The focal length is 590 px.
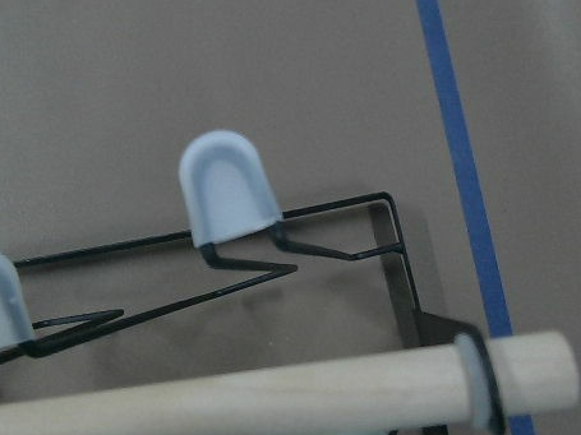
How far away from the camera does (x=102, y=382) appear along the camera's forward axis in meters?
0.29

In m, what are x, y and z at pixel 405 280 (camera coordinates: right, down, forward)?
(0.055, 0.030, 0.282)

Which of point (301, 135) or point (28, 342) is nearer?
point (28, 342)

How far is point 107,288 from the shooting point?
301 mm

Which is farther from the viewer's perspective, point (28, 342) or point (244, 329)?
point (244, 329)

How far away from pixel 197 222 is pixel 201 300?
0.16m

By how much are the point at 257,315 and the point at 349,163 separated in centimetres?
8.8

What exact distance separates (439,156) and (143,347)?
17.4 cm

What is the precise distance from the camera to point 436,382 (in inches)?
4.07

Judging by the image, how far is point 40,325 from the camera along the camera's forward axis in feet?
0.99

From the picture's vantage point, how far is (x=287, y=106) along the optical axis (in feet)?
1.00

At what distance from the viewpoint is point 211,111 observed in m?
0.31

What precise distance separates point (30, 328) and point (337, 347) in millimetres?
170

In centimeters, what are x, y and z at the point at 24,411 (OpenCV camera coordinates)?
(-5.2, 3.8, 11.4)

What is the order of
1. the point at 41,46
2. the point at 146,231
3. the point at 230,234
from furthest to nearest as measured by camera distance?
the point at 41,46
the point at 146,231
the point at 230,234

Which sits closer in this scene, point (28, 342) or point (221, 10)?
point (28, 342)

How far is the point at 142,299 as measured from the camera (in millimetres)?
298

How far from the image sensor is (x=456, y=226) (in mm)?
284

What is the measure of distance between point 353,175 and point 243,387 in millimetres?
197

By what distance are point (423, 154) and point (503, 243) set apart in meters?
0.06

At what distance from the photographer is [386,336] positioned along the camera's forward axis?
10.97 inches

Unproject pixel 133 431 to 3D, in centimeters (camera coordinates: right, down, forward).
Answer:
(-2.9, 4.0, 10.9)

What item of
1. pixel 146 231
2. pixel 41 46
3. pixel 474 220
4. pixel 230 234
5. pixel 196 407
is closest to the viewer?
pixel 196 407
